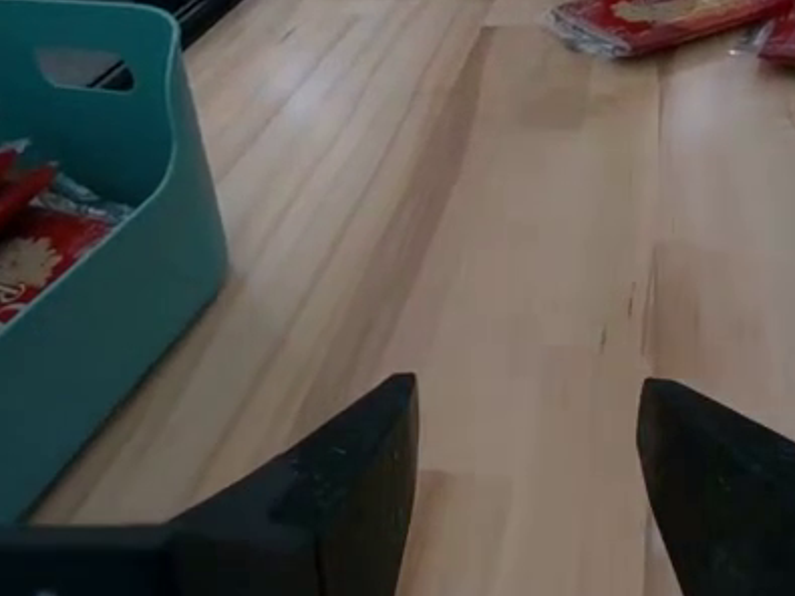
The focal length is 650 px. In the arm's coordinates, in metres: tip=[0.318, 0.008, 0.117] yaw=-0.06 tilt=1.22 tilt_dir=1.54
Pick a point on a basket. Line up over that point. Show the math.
Basket: at (53, 361)
Going straight down, the gripper lands: below the image
Error right in the image ≈ -0.163 m
Error up in the image ≈ 0.084 m
Image right, in the arm's axes = (cos(yaw), sin(yaw)) = (cos(-0.06), sin(-0.06)) = (0.998, -0.060)
Image up, in the arm's axes = (-sin(yaw), cos(yaw)) = (0.060, 0.998)
Move = error right · image right + error up · image up = -0.163 · (0.998, -0.060) + 0.084 · (0.060, 0.998) = (-0.158, 0.094) m
Goal = tip + move = (0.318, 0.008) + (-0.158, 0.094) = (0.160, 0.102) m
Distance to move = √((-0.158)² + 0.094²) = 0.184 m
Lined up before the move (within 0.02 m)? 0.184 ≥ 0.02, so no
